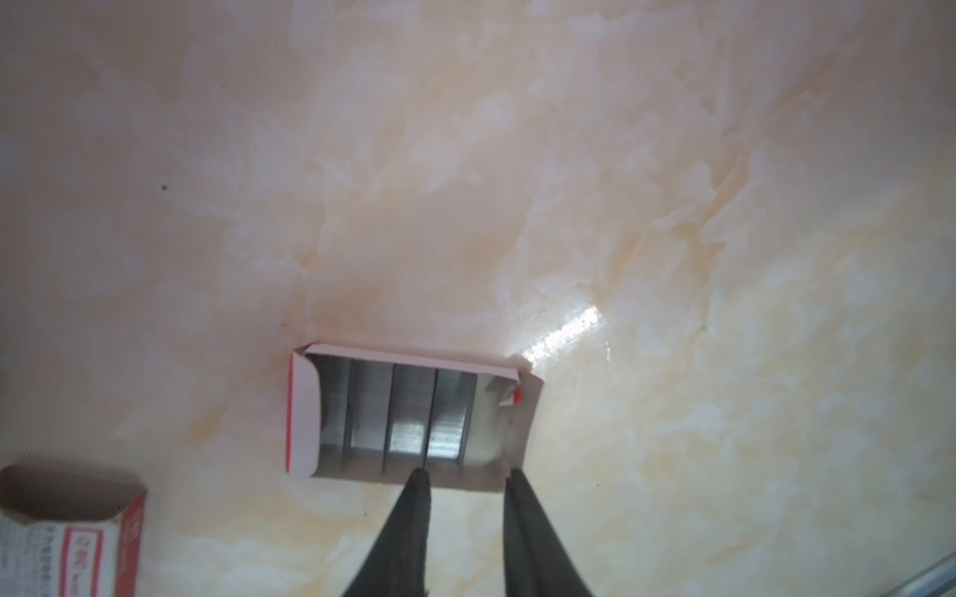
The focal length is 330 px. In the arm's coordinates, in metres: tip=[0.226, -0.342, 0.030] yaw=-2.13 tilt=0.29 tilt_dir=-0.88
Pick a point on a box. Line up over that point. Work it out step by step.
Box: at (386, 413)
Where the gripper would land: (456, 442)
Gap right in the picture: about -0.023 m
Gap up in the picture: about 0.012 m
Picture right, in the arm's axes = (cos(yaw), sin(yaw)) = (cos(-2.13), sin(-2.13)) = (-0.531, -0.848)
Picture up, in the arm's axes = (-sin(yaw), cos(yaw)) = (0.848, -0.531)
Move = gap right * picture right + gap up * picture up = -0.023 * (-0.531, -0.848) + 0.012 * (0.848, -0.531) = (0.022, 0.013) m
Goal = tip + move = (0.226, -0.342) + (0.022, 0.013) = (0.248, -0.329) m
Length of the move = sqrt(0.022^2 + 0.013^2) = 0.026 m
Already lined up (within 0.02 m)? 0.026 >= 0.02, so no
